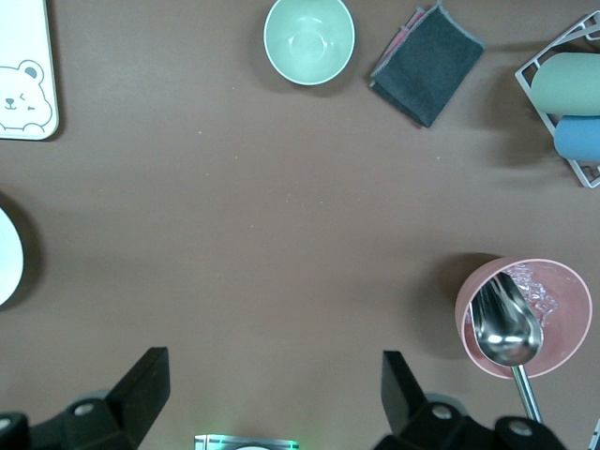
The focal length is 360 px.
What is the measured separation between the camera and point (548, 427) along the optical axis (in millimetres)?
694

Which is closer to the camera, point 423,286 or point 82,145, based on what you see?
point 82,145

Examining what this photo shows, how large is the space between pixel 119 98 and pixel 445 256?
57.2 cm

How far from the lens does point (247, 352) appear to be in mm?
638

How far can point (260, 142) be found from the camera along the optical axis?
55.8 cm

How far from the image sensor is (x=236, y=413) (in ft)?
2.184

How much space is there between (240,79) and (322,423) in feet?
2.023

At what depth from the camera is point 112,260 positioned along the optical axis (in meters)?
0.594

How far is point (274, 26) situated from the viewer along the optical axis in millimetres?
494

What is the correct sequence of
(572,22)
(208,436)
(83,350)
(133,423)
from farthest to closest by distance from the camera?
1. (208,436)
2. (83,350)
3. (572,22)
4. (133,423)

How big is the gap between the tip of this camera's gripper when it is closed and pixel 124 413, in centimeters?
6.8

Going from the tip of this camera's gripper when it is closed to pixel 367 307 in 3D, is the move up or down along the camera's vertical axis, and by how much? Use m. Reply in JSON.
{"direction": "down", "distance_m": 0.081}

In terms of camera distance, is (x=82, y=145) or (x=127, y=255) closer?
(x=82, y=145)

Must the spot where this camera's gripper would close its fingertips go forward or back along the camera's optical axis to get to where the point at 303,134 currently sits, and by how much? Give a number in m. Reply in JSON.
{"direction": "forward", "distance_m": 0.393}

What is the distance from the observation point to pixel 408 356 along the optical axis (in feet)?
2.130

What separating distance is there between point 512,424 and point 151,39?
1.968 feet

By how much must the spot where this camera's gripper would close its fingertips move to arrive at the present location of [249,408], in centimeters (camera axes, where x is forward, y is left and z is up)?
(50.0, 8.6, -27.4)

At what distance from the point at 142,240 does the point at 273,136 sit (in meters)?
0.271

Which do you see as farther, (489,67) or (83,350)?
(83,350)

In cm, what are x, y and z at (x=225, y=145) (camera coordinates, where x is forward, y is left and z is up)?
(55.7, 11.8, 12.4)

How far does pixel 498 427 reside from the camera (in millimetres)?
98

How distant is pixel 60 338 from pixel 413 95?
0.707 metres

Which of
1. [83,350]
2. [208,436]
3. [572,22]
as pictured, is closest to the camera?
[572,22]

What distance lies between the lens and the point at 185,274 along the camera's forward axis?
602 millimetres

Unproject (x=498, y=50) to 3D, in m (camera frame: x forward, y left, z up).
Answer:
(0.538, -0.293, 0.264)

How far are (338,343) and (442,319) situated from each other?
0.616ft

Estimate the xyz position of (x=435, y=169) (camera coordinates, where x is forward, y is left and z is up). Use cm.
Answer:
(57.5, -21.1, 9.1)
